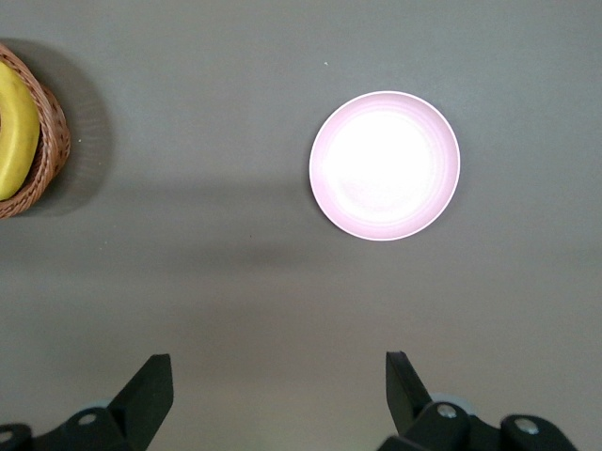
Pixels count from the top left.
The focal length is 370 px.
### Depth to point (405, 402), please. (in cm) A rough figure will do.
12 cm.

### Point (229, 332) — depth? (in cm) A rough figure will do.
58 cm.

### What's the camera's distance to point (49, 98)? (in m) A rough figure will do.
0.50 m.

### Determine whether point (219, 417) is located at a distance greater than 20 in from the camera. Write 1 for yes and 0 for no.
1

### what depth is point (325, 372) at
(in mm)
582 mm.

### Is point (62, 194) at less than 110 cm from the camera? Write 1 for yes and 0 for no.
1

